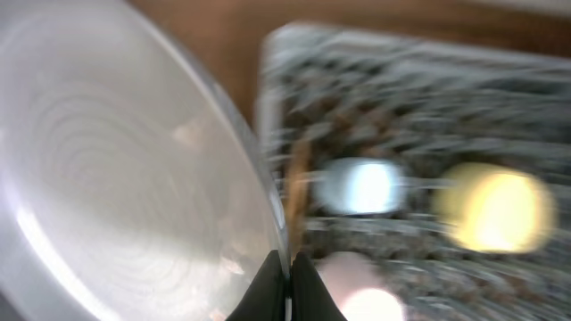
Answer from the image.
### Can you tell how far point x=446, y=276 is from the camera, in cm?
38.3 centimetres

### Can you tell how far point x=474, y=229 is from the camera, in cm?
34.5 centimetres

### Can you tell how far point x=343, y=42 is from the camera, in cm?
33.8 centimetres

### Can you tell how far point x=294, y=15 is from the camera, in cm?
39.4 centimetres

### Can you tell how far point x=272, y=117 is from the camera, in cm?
37.6 centimetres

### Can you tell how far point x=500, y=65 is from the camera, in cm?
35.4 centimetres

